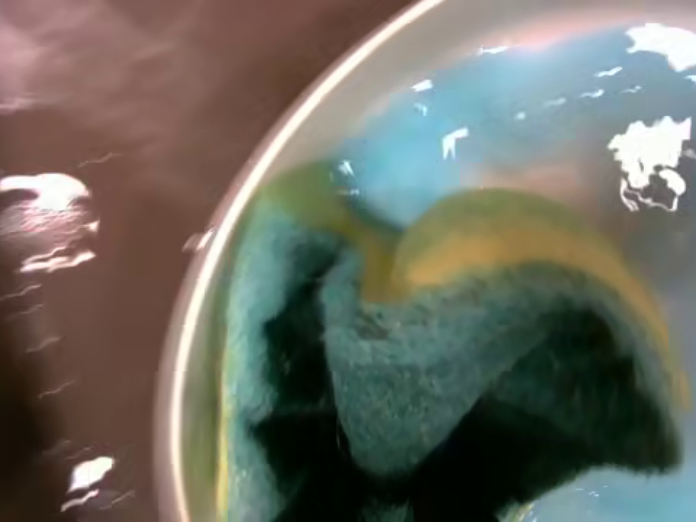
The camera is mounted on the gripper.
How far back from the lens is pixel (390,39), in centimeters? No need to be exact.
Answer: around 9 centimeters
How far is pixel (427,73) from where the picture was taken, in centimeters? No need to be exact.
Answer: around 9 centimeters
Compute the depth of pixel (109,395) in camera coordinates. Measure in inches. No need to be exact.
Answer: around 4 inches
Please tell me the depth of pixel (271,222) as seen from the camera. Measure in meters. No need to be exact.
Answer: around 0.09 meters
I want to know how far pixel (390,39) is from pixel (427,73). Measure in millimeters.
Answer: around 9 millimeters
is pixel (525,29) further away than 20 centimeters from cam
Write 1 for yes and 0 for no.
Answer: 0
